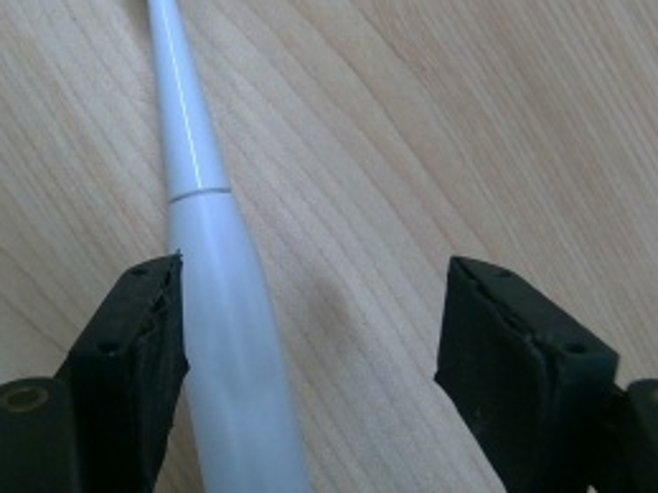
Which is closest to the camera between the spot at (504, 451) and the spot at (649, 235)?
[a] the spot at (504, 451)
[b] the spot at (649, 235)
a
Which is closest to the camera between the spot at (362, 229) and the spot at (138, 461)?
[a] the spot at (138, 461)
[b] the spot at (362, 229)
a
Tell me how far into the scene the spot at (389, 31) sits, measured from the camera.
[a] 0.104 metres
[b] 0.163 metres
b
How much distance separates the camera from the spot at (466, 209)?
[a] 0.163 metres
[b] 0.323 metres
a
please estimate depth for the spot at (626, 283)
[a] 0.173 metres
[b] 0.599 metres
[c] 0.093 metres
[d] 0.322 metres
a
If I drew a straight line from the spot at (626, 283) to the spot at (138, 461), how long would it be?
[a] 0.154 metres
[b] 0.338 metres
a
Can you measure the spot at (504, 451) to the spot at (649, 235)?
[a] 0.209 metres
[b] 0.122 metres
b
What's the 3D distance the spot at (362, 229) to the spot at (466, 209)?
[a] 0.049 metres
[b] 0.020 metres
[c] 0.031 metres
[d] 0.077 metres
c
